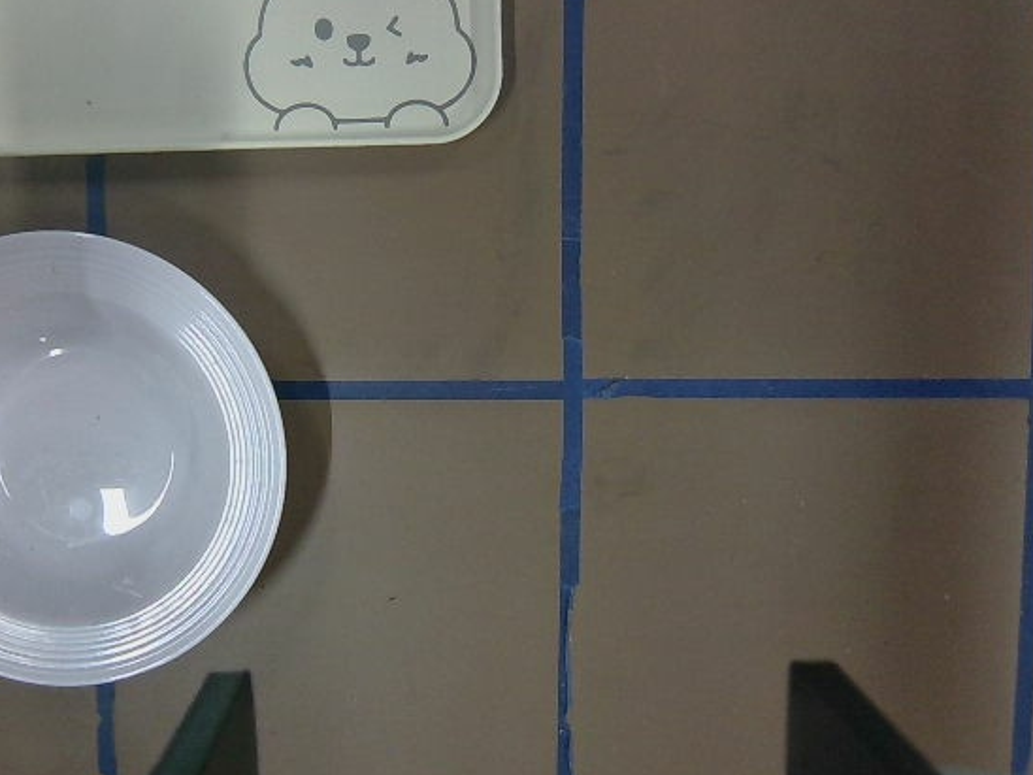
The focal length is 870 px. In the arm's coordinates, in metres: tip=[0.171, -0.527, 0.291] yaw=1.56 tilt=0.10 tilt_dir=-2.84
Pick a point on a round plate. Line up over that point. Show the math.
Round plate: pixel (89, 519)
Spot straight below the gripper: (494, 483)
Offset right in the picture ≈ -0.209 m
Offset up in the picture ≈ -0.015 m
Picture right, in the arm's axes = (cos(yaw), sin(yaw)) = (cos(1.56), sin(1.56)) = (0.011, 1.000)
Picture up, in the arm's axes = (-sin(yaw), cos(yaw)) = (-1.000, 0.011)
Move = offset right × picture right + offset up × picture up = -0.209 × (0.011, 1.000) + (-0.015) × (-1.000, 0.011) = (0.013, -0.209) m
Goal = tip + move = (0.171, -0.527) + (0.013, -0.209) = (0.184, -0.736) m
Distance to move = √(0.013² + (-0.209)²) = 0.209 m
Lined up before moving (within 0.02 m)? 0.209 ≥ 0.02, so no
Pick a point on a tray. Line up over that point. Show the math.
Tray: pixel (4, 34)
Spot straight below the gripper: (494, 483)
Offset right in the picture ≈ -0.243 m
Offset up in the picture ≈ 0.231 m
Picture right, in the arm's axes = (cos(yaw), sin(yaw)) = (cos(1.56), sin(1.56)) = (0.011, 1.000)
Picture up, in the arm's axes = (-sin(yaw), cos(yaw)) = (-1.000, 0.011)
Move = offset right × picture right + offset up × picture up = -0.243 × (0.011, 1.000) + 0.231 × (-1.000, 0.011) = (-0.234, -0.240) m
Goal = tip + move = (0.171, -0.527) + (-0.234, -0.240) = (-0.063, -0.767) m
Distance to move = √((-0.234)² + (-0.240)²) = 0.335 m
Lined up before moving (within 0.02 m)? 0.335 ≥ 0.02, so no
